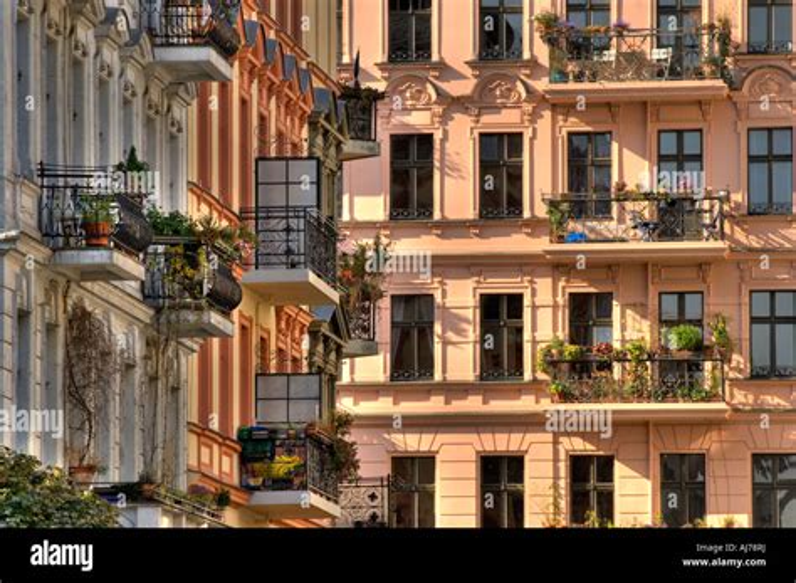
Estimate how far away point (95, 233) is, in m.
34.438
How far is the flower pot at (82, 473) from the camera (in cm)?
3521.9
